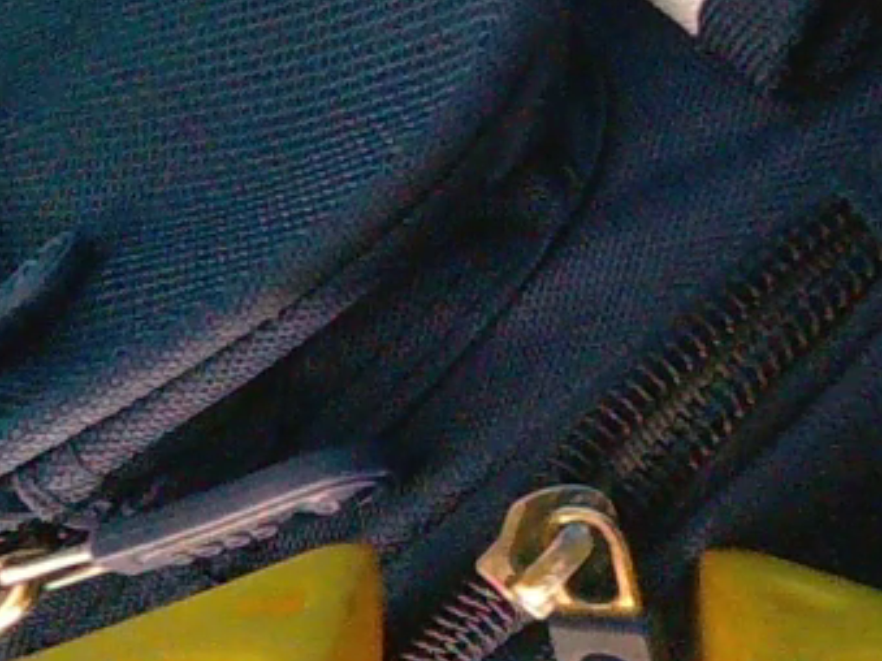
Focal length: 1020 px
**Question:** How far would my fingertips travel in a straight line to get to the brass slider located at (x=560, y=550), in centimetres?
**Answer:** 1.4 centimetres

